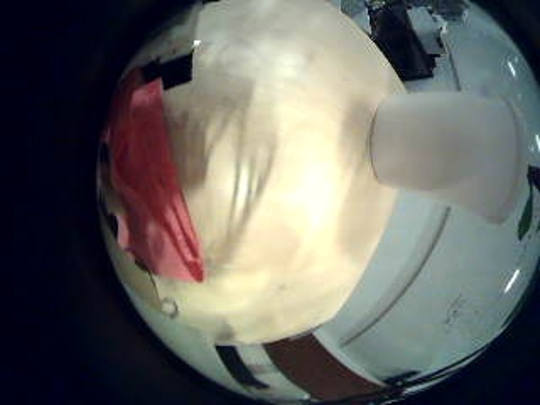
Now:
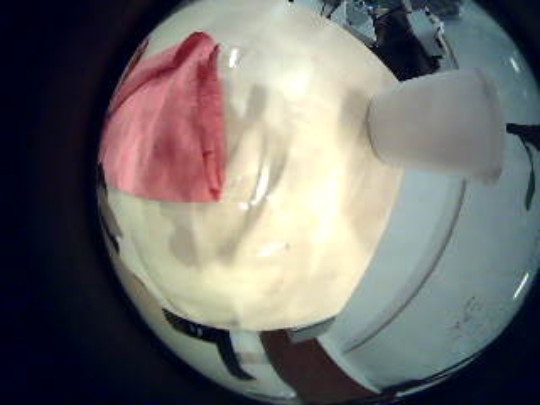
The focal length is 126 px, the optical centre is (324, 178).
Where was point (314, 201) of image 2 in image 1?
[307, 242]
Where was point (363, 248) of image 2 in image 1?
[356, 265]
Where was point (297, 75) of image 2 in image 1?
[282, 79]
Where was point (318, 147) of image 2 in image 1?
[310, 184]
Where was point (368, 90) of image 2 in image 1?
[371, 102]
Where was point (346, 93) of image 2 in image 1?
[347, 106]
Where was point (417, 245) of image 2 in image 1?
[404, 246]
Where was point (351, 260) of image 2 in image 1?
[344, 278]
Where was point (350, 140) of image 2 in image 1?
[349, 167]
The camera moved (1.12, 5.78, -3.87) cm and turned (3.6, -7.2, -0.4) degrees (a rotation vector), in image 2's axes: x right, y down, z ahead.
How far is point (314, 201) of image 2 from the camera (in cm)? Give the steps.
Match in image 1: (307, 242)
Lens distortion: small
Without the rotation = (307, 242) rotated by (-3.6, 7.2, 0.4) degrees = (322, 252)
Parallax in y = 252 - 201 = 51 px
Pixels from centre = 252 - 178 = 74 px
Depth = (focal length * move down - pixels from centre * move ahead) / parallax = (126 * 5.78 - 74 * (-3.87)) / 51 = (728.28 - (-286.38)) / 51 = 1014.66 / 51 = 19.9 cm
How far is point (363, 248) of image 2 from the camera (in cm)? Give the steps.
Match in image 1: (356, 265)
Lens distortion: too large to triangulate
Estimated depth ~ 28.1 cm
